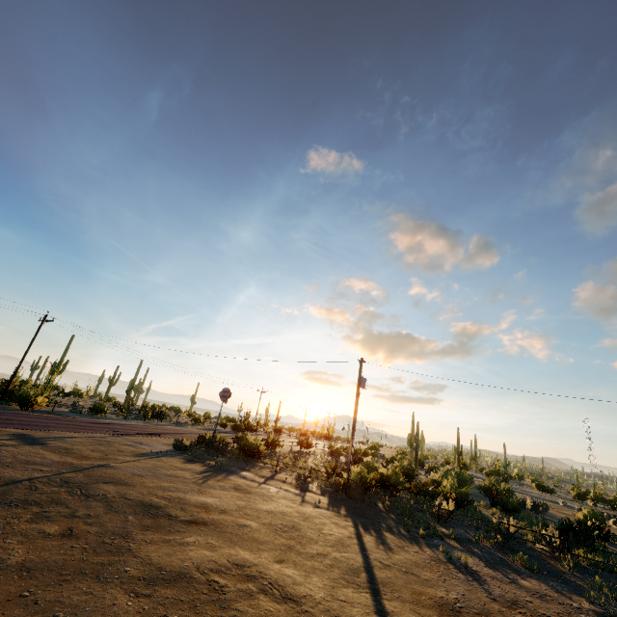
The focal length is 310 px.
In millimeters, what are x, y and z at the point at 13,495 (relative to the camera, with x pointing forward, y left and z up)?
(8508, 8122, -5145)

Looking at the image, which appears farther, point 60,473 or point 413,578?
point 60,473

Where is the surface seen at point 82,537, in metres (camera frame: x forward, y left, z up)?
(7.03, 5.15, -5.22)

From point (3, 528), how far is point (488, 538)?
17198 mm

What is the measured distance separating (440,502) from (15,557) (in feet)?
56.4

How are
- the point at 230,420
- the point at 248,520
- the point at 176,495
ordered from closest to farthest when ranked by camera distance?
1. the point at 248,520
2. the point at 176,495
3. the point at 230,420

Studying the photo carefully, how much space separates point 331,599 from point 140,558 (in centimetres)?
415

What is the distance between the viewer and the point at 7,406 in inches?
1003

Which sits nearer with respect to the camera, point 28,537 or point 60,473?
point 28,537

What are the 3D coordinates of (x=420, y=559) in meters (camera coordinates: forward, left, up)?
(9.97, -3.63, -8.12)

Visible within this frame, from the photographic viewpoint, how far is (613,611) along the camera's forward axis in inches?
346

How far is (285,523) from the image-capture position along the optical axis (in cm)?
1056

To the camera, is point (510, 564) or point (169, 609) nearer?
point (169, 609)

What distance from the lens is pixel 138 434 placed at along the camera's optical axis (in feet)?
78.0

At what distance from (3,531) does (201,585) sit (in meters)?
4.50

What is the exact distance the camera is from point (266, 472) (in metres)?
19.6

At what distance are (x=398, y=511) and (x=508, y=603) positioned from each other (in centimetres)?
760

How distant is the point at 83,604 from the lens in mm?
4902

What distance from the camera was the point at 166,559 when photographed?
265 inches

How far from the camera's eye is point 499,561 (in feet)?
37.3

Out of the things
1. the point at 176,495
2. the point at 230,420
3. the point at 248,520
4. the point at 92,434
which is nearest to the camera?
the point at 248,520

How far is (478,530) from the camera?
608 inches

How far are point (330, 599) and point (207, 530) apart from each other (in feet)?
13.1
